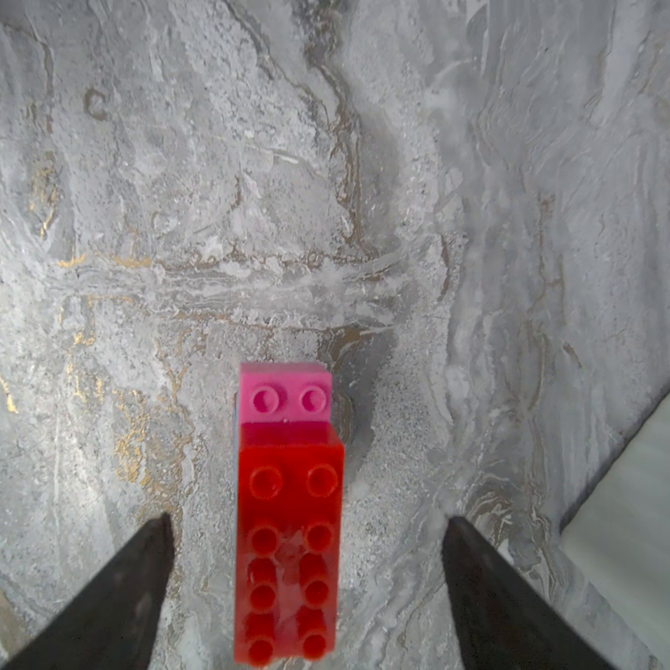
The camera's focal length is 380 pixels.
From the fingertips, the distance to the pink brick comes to 4.4 cm.
